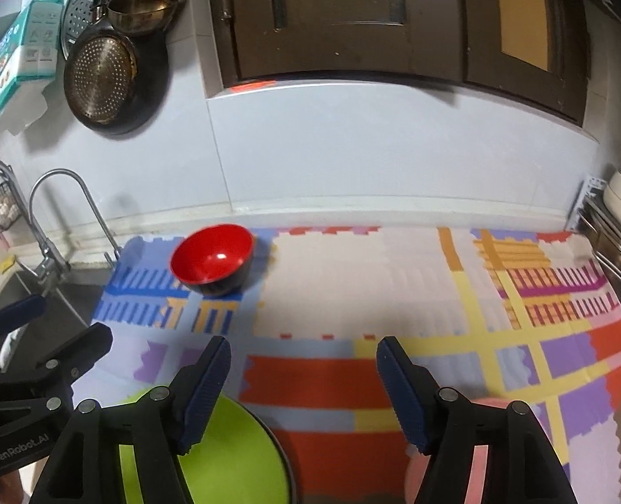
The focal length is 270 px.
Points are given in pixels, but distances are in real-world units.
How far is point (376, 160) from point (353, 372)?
291 millimetres

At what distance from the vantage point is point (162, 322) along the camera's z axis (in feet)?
1.055

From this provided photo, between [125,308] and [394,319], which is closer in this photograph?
[394,319]

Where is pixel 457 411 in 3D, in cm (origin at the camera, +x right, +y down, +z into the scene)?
(4.5, 4.7, 6.2)

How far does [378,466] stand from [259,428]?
114mm

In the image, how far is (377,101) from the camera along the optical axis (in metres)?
0.319

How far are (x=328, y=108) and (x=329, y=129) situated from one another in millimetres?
31

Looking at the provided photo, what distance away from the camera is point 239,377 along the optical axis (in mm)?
261

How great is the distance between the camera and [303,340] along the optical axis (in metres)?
0.294

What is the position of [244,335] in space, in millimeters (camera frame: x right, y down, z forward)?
(-79, 99, 304)

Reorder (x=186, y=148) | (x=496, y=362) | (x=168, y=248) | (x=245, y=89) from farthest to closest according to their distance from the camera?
(x=168, y=248), (x=186, y=148), (x=245, y=89), (x=496, y=362)

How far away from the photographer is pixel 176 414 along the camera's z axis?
0.063 m

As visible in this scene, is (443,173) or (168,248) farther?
(168,248)

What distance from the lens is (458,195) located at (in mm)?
402

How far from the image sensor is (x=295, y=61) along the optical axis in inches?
12.37

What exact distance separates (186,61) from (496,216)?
555 mm

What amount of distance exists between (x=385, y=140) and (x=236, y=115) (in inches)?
8.44

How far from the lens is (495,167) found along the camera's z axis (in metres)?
0.357

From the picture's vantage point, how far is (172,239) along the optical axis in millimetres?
444

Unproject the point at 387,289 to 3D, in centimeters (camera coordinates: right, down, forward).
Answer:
(10.0, 4.9, 34.2)

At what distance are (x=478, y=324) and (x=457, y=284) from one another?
69 mm

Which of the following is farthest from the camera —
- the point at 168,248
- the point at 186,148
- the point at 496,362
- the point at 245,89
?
the point at 168,248
